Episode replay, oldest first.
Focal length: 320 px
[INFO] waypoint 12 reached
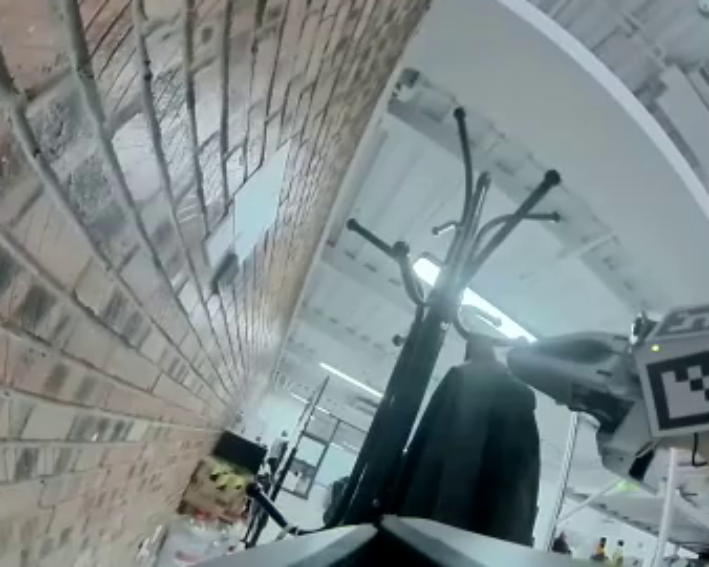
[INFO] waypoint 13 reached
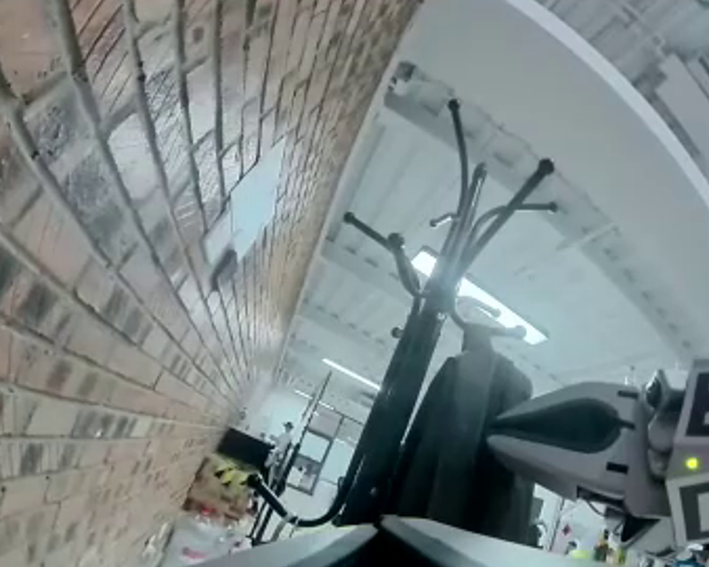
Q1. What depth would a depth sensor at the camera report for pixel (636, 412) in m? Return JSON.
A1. {"result_m": 0.149}

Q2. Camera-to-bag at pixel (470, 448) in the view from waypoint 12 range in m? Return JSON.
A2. {"result_m": 0.227}

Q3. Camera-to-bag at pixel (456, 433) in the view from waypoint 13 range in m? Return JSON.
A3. {"result_m": 0.236}

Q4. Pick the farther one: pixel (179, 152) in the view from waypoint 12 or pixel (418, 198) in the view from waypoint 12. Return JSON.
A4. {"result": "pixel (418, 198) in the view from waypoint 12"}

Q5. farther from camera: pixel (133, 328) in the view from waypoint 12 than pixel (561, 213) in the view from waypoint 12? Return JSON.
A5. {"result": false}

